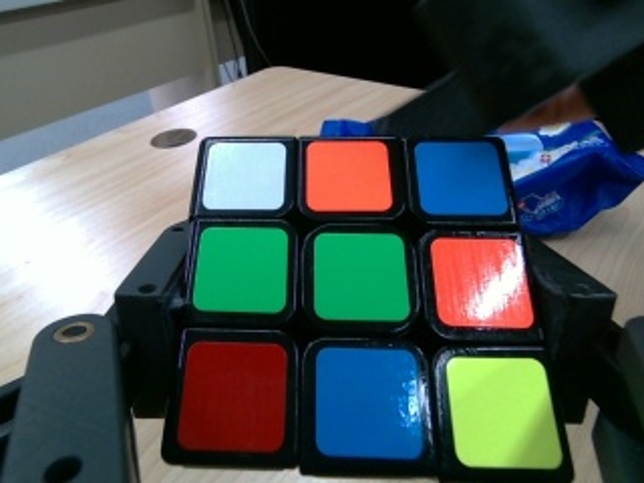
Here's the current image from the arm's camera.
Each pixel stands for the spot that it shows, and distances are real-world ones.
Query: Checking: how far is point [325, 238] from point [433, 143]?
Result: Roughly 32 mm
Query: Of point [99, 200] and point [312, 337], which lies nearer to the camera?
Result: Point [312, 337]
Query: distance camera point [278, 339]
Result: Roughly 78 mm
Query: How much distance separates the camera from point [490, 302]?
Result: Roughly 81 mm
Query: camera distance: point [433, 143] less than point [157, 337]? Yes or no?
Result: No
